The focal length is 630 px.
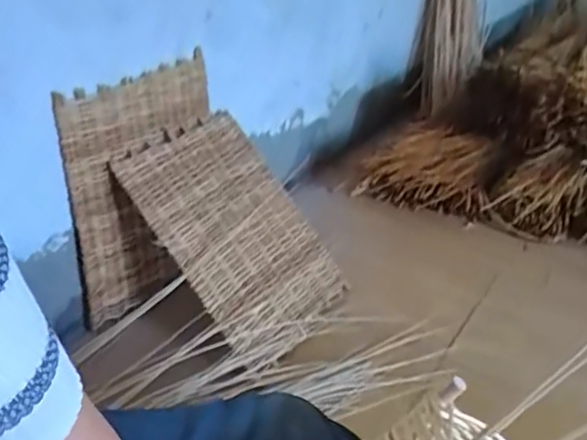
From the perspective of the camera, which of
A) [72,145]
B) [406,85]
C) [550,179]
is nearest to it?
[72,145]

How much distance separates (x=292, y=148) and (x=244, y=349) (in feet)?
2.06

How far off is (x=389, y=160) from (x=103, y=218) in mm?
713

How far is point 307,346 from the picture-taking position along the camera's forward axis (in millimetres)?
1134

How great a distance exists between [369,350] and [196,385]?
32.8cm

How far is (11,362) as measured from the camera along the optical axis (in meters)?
0.29

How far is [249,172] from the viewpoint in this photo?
1263 mm

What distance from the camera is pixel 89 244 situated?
1096 millimetres

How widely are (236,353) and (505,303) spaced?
59.4 cm

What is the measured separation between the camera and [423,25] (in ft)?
6.08

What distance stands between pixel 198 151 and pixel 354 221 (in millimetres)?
588

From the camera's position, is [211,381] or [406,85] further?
[406,85]

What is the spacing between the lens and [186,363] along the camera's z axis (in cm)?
106.0

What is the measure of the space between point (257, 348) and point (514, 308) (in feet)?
1.87

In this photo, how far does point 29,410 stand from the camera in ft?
0.98

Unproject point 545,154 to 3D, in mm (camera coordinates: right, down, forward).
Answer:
(602, -158, 1514)

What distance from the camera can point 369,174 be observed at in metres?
1.60

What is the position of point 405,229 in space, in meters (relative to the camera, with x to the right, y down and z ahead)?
(0.284, 0.025, 1.605)

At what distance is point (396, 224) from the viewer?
63.54 inches

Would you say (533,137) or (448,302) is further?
(533,137)

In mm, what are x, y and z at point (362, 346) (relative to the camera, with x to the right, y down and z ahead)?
(127, 235, 1175)

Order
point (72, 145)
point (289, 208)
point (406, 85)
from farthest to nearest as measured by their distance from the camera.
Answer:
point (406, 85), point (289, 208), point (72, 145)
